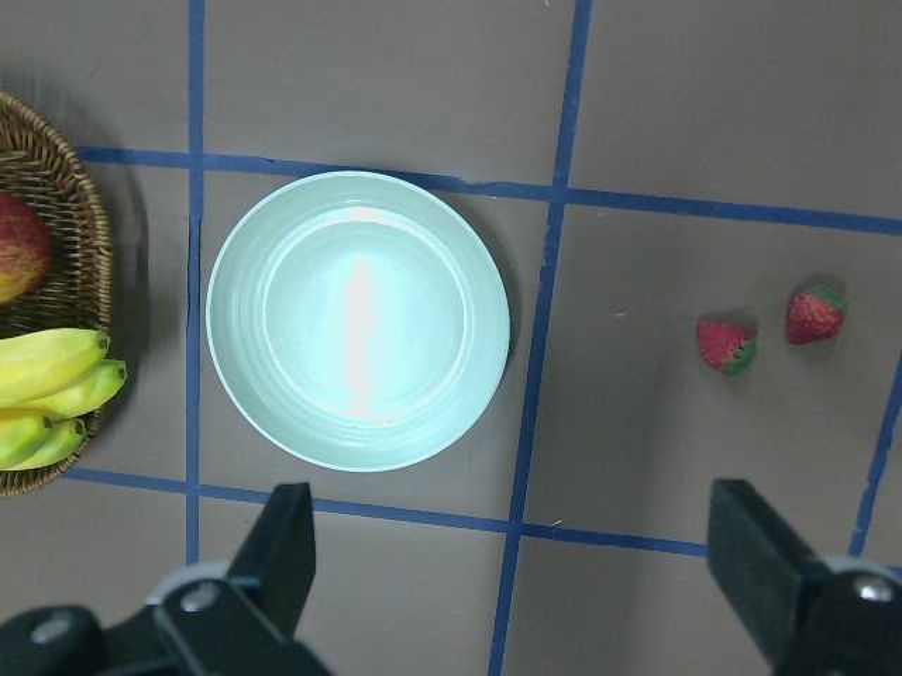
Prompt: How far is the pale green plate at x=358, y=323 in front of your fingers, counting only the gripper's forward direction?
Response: 0.285 m or so.

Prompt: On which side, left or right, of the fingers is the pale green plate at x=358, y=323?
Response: Going by the photo, left.

